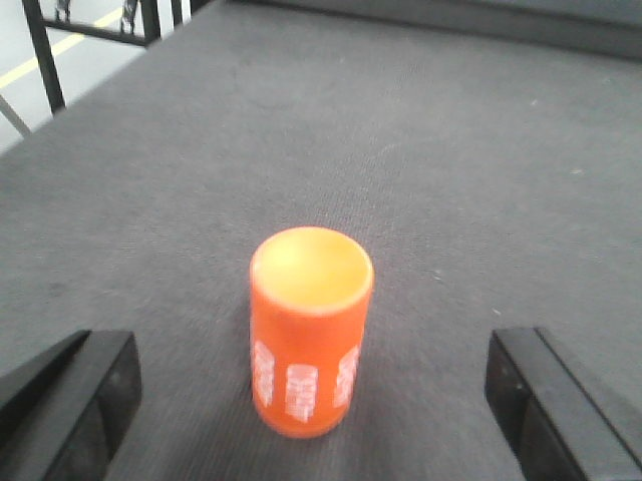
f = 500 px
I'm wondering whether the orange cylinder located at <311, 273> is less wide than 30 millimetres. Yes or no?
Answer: No.
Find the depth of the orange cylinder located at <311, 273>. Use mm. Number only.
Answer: 167
